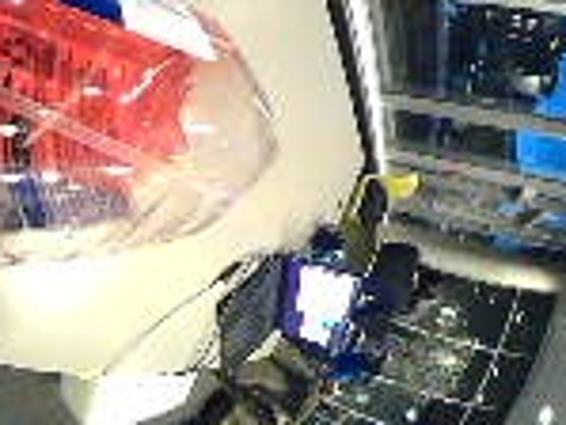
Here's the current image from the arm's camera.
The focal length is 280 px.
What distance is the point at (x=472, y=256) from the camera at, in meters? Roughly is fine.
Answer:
4.02 m
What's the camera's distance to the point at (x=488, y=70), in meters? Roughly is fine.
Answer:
1.73 m
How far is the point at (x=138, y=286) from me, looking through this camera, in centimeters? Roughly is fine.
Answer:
44 cm
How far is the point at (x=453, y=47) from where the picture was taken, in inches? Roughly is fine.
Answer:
69 in
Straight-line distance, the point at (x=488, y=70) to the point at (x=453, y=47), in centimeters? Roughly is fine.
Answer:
33 cm
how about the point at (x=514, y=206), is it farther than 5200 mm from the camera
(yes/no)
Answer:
no
